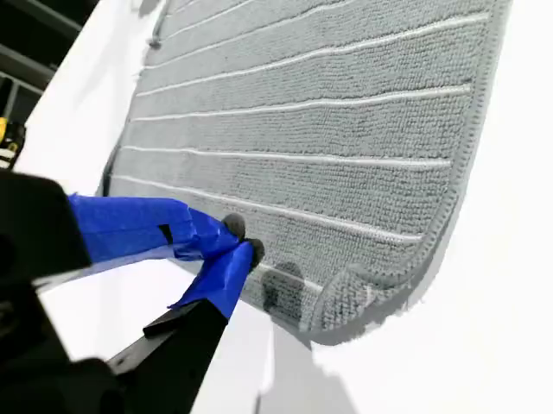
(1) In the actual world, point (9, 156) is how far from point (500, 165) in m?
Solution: Around 0.756 meters, point to point.
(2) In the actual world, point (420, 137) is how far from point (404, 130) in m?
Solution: Around 0.007 meters, point to point.
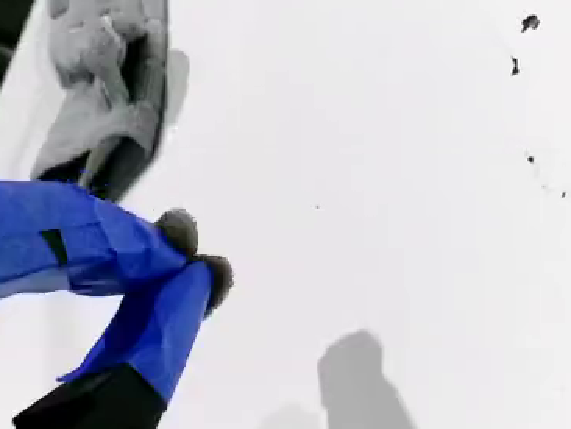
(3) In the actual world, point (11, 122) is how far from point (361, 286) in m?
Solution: Around 0.404 meters, point to point.
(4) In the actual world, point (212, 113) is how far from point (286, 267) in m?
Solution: Around 0.089 meters, point to point.
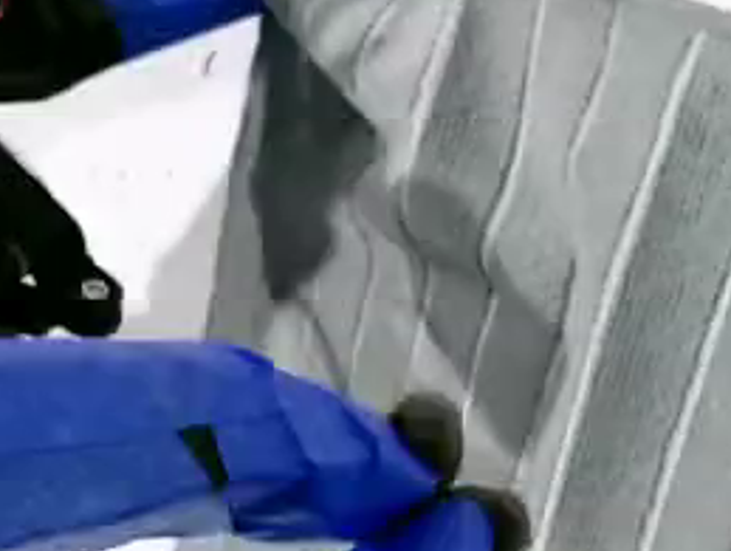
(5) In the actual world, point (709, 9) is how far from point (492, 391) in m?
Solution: Around 0.116 meters, point to point.
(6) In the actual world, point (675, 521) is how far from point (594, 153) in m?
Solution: Around 0.087 meters, point to point.
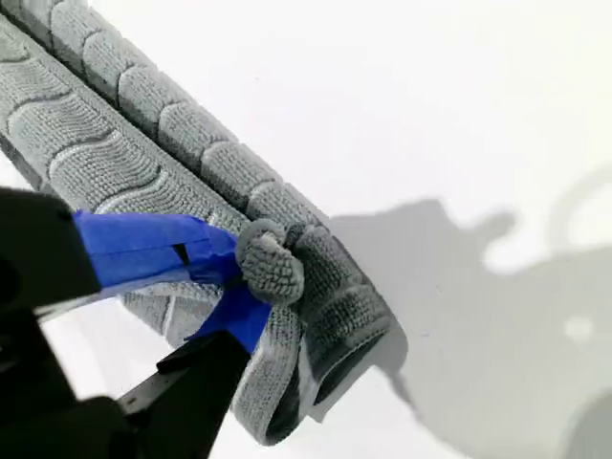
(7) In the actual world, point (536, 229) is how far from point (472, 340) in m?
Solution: Around 0.044 meters, point to point.
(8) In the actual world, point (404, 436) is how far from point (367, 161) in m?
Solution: Around 0.110 meters, point to point.
